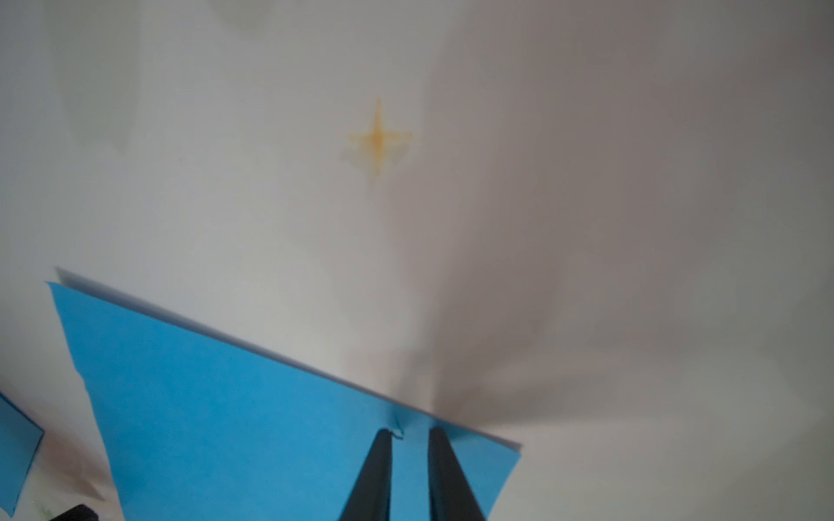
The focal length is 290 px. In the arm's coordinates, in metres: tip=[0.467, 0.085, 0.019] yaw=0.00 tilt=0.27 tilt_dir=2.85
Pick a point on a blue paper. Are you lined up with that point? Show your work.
Blue paper: pixel (236, 436)
Spot straight below the gripper: (418, 417)
Offset right in the picture ≈ -0.084 m
Offset up in the picture ≈ -0.032 m
Picture right, in the arm's axes = (cos(yaw), sin(yaw)) = (cos(0.00), sin(0.00)) = (1.000, 0.000)
Picture up, in the arm's axes = (-sin(yaw), cos(yaw)) = (0.000, 1.000)
Move = offset right · picture right + offset up · picture up = -0.084 · (1.000, 0.000) + (-0.032) · (0.000, 1.000) = (-0.084, -0.032) m
New position = tip + move = (0.467, 0.085) + (-0.084, -0.032) = (0.383, 0.053) m
Length of the move = √((-0.084)² + (-0.032)²) = 0.090 m
Lined up (within 0.02 m)? 0.090 ≥ 0.02, so no
